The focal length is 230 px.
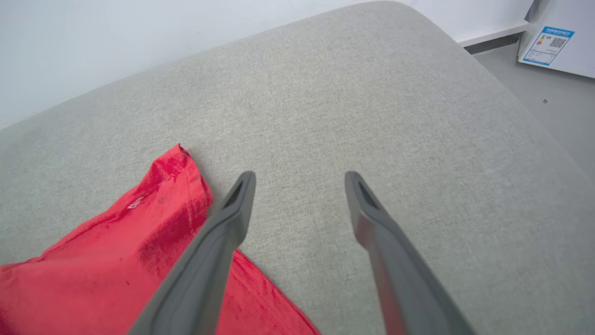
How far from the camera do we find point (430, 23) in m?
0.347

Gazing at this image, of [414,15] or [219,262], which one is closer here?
[219,262]

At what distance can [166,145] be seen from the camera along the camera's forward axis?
274 millimetres

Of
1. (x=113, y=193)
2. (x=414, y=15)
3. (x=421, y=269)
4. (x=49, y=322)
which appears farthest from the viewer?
(x=414, y=15)

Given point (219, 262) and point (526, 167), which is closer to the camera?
point (219, 262)

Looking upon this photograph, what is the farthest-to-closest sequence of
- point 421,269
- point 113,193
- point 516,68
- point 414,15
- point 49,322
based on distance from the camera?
point 516,68
point 414,15
point 113,193
point 49,322
point 421,269

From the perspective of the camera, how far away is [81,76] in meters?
0.576

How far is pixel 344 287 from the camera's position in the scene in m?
0.176

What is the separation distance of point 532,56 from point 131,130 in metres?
1.011

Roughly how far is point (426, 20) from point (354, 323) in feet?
1.400

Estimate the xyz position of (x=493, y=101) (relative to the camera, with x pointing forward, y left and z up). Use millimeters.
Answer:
(236, -210, 67)

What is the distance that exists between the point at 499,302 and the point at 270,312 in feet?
0.527

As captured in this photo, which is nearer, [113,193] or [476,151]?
[476,151]

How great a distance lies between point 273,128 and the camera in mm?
259

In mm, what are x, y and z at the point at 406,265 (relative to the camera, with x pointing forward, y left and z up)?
(64, -31, -29)

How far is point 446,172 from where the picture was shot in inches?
8.00

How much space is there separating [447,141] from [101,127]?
1.485ft

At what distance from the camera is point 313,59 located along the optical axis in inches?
12.47

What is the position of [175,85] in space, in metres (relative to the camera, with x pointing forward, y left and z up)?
(0.350, 0.188, 0.122)

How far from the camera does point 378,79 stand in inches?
10.84

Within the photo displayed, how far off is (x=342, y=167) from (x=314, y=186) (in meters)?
0.034

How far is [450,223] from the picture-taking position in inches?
7.11

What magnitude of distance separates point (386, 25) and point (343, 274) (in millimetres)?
357
